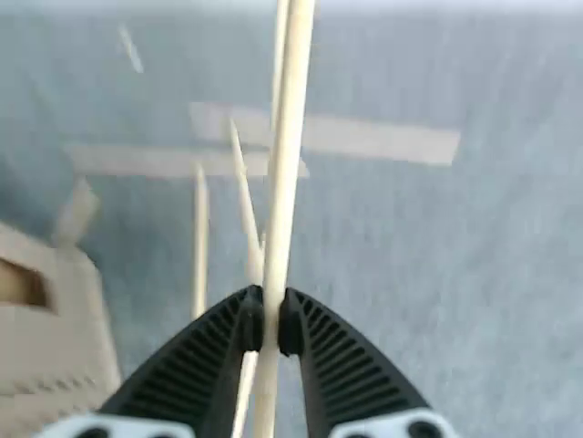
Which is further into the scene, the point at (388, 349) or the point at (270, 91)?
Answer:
the point at (270, 91)
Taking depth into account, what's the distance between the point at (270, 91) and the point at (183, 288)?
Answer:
5.9 inches
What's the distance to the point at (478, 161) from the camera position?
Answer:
11.1 inches
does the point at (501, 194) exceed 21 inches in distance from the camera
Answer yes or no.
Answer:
no
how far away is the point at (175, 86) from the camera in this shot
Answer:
11.8 inches
